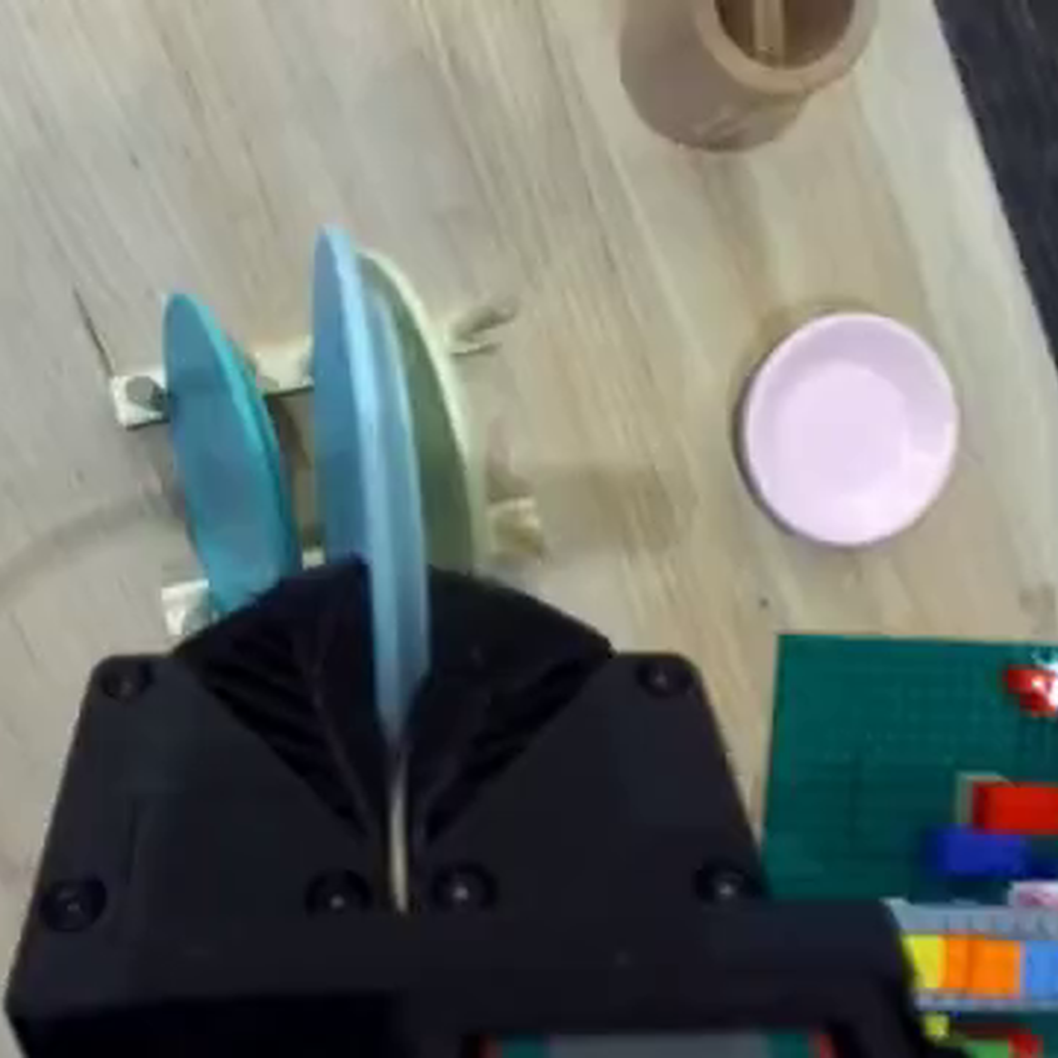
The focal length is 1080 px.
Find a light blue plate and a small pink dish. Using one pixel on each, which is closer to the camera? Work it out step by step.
Light blue plate: at (227, 451), depth ~ 26.3 cm
Small pink dish: at (847, 415), depth ~ 37.8 cm
Comparison: 26.3 < 37.8
Closer to the camera: light blue plate
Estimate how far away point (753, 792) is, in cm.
39.1
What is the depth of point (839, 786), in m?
0.393
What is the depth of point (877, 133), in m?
0.381
